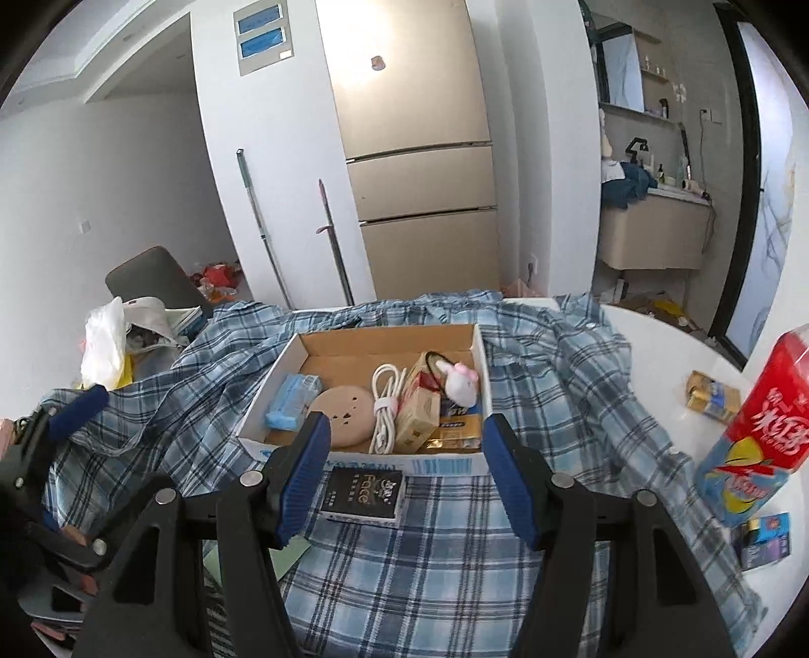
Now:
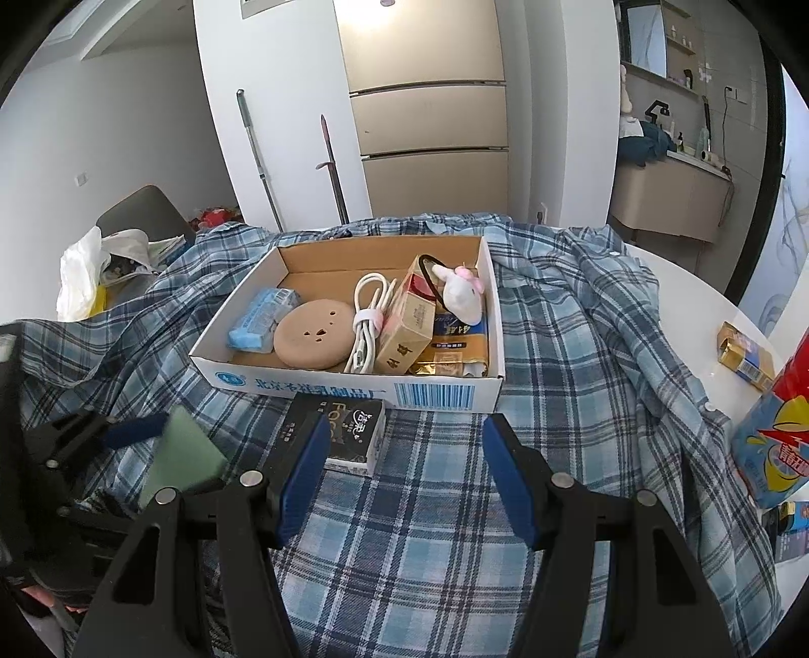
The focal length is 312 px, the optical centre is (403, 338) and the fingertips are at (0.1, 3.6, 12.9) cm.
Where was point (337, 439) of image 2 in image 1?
[371, 502]
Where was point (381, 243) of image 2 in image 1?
[389, 333]
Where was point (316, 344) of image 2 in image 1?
[343, 426]
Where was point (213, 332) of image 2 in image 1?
[253, 415]
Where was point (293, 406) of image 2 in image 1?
[332, 477]
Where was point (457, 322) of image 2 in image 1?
[457, 406]
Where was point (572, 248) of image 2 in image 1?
[552, 327]
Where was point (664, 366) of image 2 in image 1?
[625, 426]
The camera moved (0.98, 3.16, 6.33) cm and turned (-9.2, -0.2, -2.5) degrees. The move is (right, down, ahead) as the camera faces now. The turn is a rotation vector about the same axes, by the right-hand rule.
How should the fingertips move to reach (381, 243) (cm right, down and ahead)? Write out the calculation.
In image 1: (389, 333)
Lens distortion: too large to triangulate
Depth ≈ 32.1 cm
Right of the camera ≈ -2.4 cm
Down from the camera ≈ -10.1 cm
Offset = (right, down, depth) - fingertips = (-2.4, -10.1, 32.1) - (0.1, 3.6, 12.9) = (-2.5, -13.7, 19.2) cm
Between the fingers? no
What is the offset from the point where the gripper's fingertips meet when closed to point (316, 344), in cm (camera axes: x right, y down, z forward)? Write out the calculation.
In image 1: (343, 426)
Lens distortion: small
Without the rotation = (343, 426) rotated by (9.2, 0.2, 2.5) degrees = (343, 371)
Parallax in x = 343 - 316 = 27 px
Pixels from centre = 343 - 403 = -60 px
Depth = (focal length × move right - pixels from centre × move ahead) / parallax = (312 × 0.98 - (-60) × 6.33) / 27 = (305.76 - (-379.8)) / 27 = 685.56 / 27 = 25.4 cm
Right of the camera ≈ -7.3 cm
Down from the camera ≈ 0.5 cm
Offset = (right, down, depth) - fingertips = (-7.3, 0.5, 25.4) - (0.1, 3.6, 12.9) = (-7.4, -3.1, 12.5) cm
Between the fingers? no
